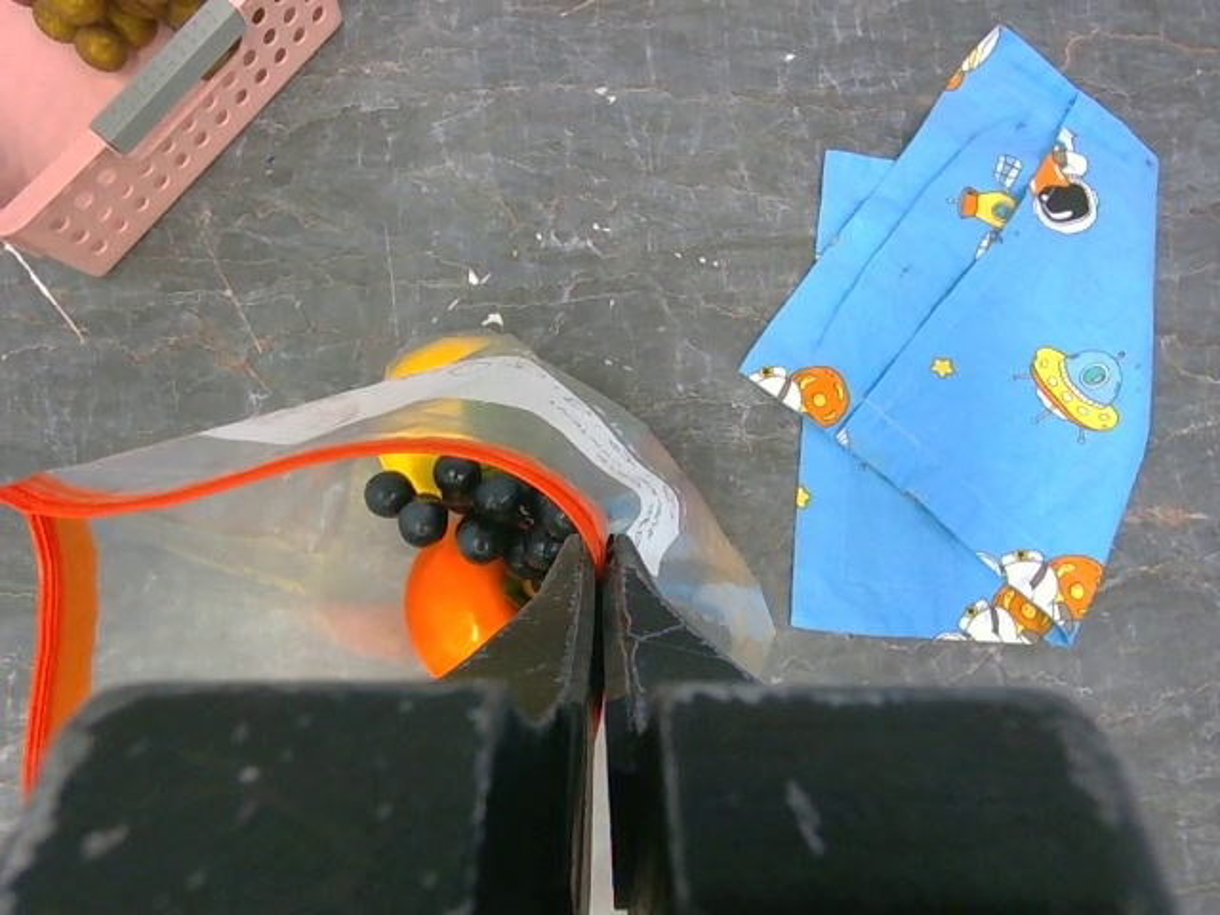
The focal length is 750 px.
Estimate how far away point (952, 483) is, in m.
0.402
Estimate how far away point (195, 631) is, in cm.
36.7
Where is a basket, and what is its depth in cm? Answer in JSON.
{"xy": [100, 147], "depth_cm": 30.4}
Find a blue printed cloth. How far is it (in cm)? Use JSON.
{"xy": [959, 351], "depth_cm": 40.7}
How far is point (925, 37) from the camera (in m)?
0.431
